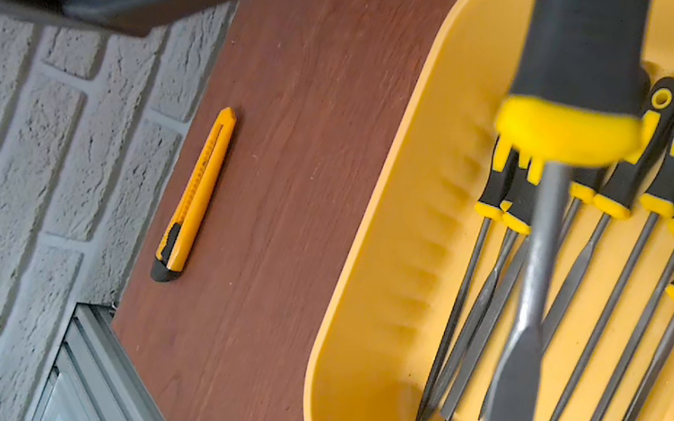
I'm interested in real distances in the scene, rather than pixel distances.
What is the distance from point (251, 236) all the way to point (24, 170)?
0.255m

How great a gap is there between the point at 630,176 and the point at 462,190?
0.091 metres

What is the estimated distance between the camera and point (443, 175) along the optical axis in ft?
0.919

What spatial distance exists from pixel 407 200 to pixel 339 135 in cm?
14.3

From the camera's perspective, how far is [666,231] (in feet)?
0.697

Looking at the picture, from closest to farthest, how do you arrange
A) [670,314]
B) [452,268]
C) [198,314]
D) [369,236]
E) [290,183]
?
[670,314]
[369,236]
[452,268]
[290,183]
[198,314]

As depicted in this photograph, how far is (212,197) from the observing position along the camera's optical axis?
1.697ft

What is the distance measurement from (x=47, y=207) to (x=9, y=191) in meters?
0.030

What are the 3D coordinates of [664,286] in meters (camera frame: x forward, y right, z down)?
(0.204, 0.141, 0.029)

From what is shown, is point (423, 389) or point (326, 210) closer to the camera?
point (423, 389)

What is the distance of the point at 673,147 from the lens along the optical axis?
209 mm

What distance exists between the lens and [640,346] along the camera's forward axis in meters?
0.206

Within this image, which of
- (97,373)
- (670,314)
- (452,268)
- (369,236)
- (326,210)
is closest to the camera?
(670,314)

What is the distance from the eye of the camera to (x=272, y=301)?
41.7cm

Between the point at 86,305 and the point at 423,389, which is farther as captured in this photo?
the point at 86,305

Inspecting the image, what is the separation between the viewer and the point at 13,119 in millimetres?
573

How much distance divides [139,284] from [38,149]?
0.141 m

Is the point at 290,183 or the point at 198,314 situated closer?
the point at 290,183

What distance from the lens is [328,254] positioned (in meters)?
0.383

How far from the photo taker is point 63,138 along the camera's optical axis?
23.50 inches

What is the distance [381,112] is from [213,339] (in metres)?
0.222

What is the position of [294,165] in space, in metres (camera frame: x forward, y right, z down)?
(0.438, -0.027, -0.029)

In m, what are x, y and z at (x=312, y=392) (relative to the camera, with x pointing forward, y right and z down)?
(0.264, -0.011, 0.084)
